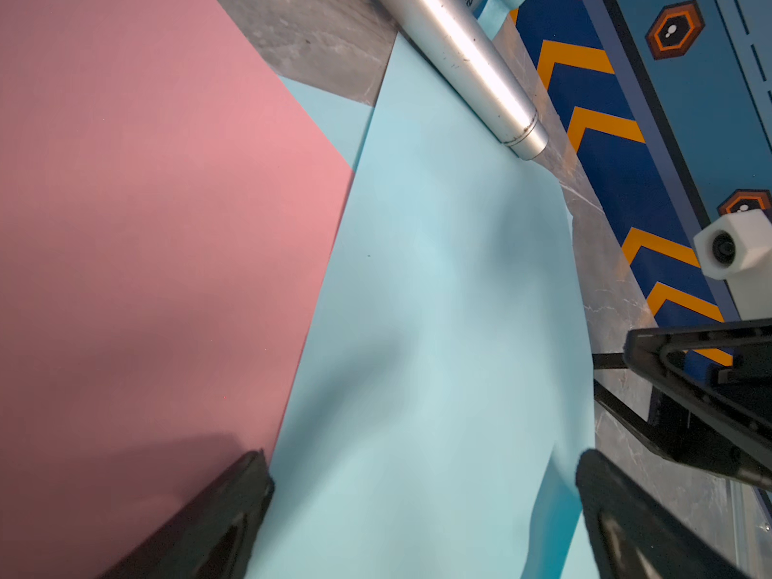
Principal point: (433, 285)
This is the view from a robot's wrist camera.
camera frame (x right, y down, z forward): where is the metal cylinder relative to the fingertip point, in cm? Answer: (0.9, -19.1, 9.2)
